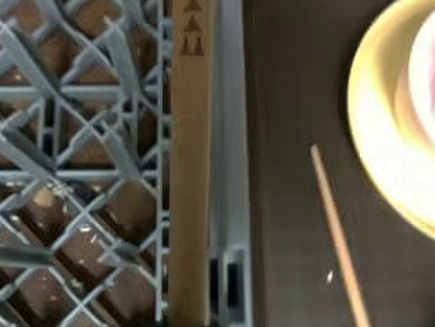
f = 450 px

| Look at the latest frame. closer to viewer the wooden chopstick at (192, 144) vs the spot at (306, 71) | The wooden chopstick at (192, 144). |
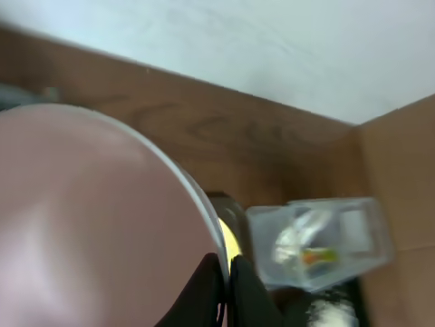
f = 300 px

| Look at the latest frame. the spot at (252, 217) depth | 51.1 centimetres. |
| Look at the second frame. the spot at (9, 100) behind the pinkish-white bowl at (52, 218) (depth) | 18.5 centimetres. |
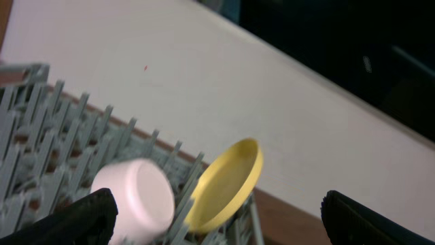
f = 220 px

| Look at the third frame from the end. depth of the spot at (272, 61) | 31.5 centimetres. |
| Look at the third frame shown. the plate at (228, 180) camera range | 39.5 centimetres. |
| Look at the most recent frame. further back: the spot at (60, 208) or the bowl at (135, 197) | The spot at (60, 208). |
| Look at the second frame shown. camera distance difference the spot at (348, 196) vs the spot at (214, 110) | 23.5 centimetres. |
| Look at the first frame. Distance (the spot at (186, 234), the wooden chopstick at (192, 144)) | 1.7 centimetres. |
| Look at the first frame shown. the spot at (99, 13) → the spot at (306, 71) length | 14.7 centimetres. |
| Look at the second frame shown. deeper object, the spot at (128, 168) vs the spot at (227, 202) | The spot at (227, 202). |
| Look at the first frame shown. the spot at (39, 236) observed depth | 27.3 centimetres. |
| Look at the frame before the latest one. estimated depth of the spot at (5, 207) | 12.4 centimetres. |
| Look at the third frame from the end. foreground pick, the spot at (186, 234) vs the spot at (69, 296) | The spot at (186, 234). |
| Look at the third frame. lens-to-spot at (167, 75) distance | 60.2 centimetres. |
